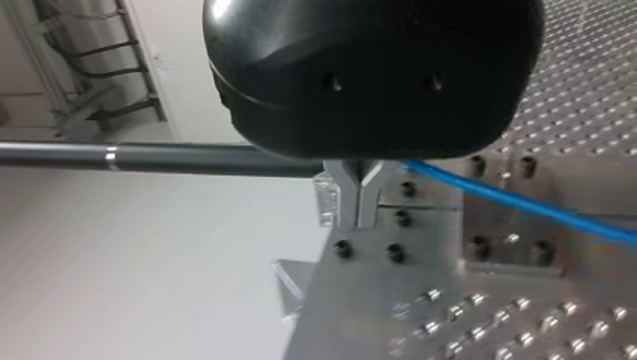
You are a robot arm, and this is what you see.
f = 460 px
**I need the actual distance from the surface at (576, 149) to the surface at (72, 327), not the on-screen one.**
~50.4 inches

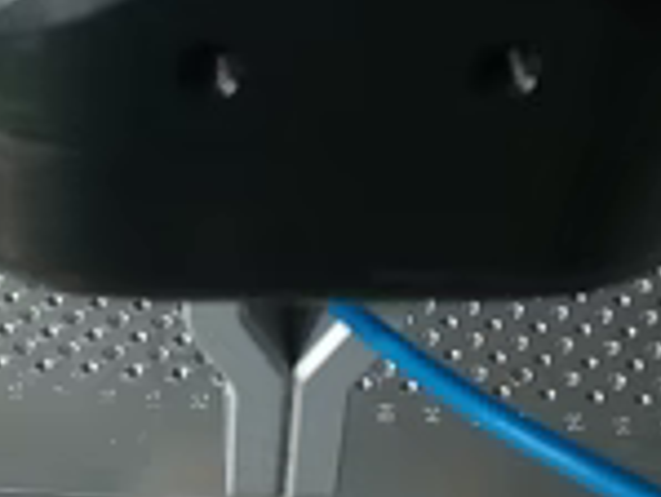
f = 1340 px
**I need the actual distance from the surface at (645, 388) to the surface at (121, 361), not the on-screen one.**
~9.0 inches

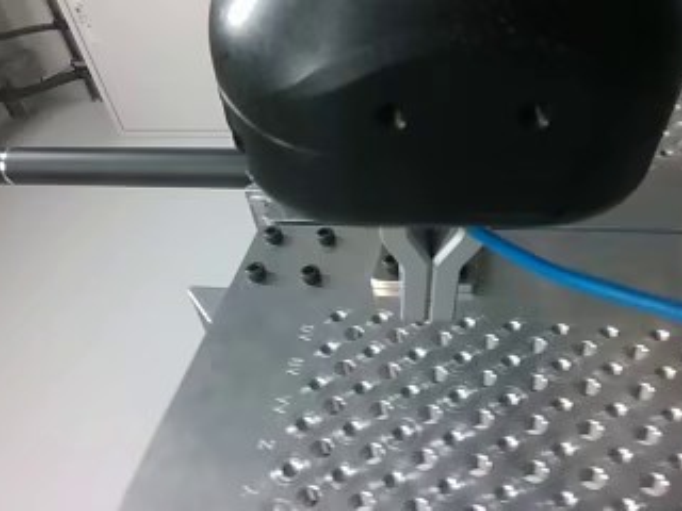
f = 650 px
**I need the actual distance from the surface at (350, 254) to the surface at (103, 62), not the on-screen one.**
~64.4 inches

